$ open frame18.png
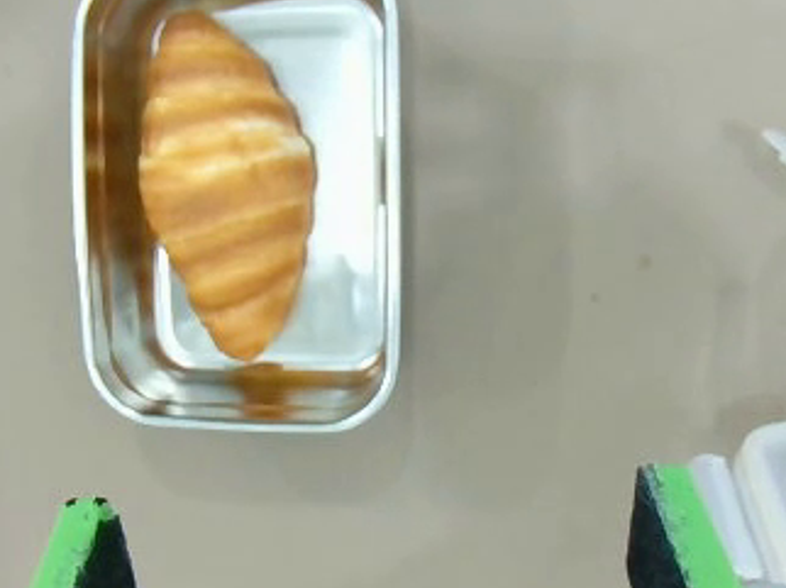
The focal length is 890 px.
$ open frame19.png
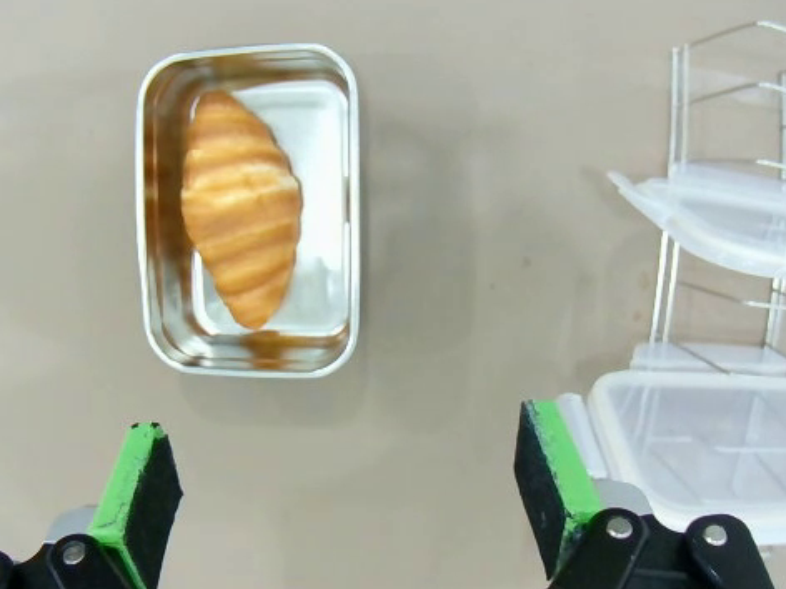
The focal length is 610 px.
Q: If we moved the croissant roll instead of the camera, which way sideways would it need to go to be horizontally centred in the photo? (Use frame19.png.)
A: right
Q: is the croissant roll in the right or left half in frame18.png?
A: left
